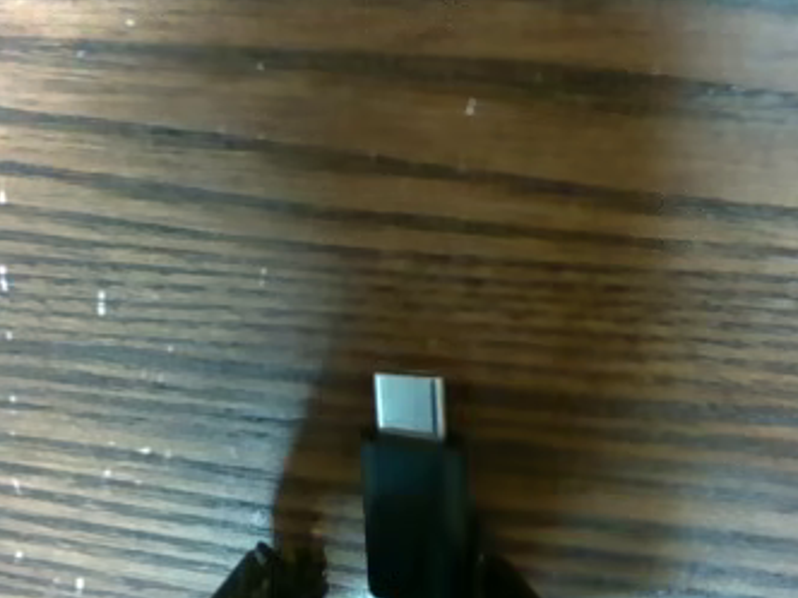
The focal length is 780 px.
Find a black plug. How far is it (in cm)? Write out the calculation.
Pixel: (417, 505)
Edge pixels: (368, 559), (472, 559)
Apparent size = 472 − 368 = 104 px
True size ≈ 1.2 cm
Distance = focal length × true size ÷ apparent size = 780 × 1.2 ÷ 104 = 9.0 cm
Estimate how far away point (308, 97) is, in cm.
8.0
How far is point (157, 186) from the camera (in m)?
0.086
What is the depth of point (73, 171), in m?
0.087
